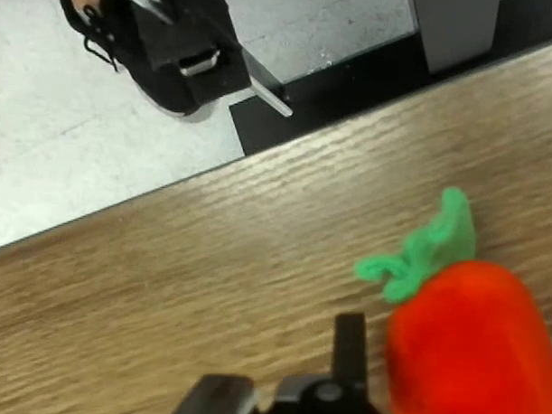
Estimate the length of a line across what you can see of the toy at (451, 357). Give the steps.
True size ≈ 3.9 cm
Edge pixels: (389, 387), (540, 317)
Apparent size = √((540 − 389)² + (387 − 317)²) = 166 px
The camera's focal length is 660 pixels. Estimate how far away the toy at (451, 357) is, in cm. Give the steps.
Depth = focal length × true size / apparent size = 660 × 3.9 / 166 = 15.5 cm
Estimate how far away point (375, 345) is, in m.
0.198
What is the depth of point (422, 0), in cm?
55.1
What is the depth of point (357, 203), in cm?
19.7
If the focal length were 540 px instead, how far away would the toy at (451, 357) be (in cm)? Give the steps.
Depth = focal length × true size / apparent size = 540 × 3.9 / 166 = 12.7 cm
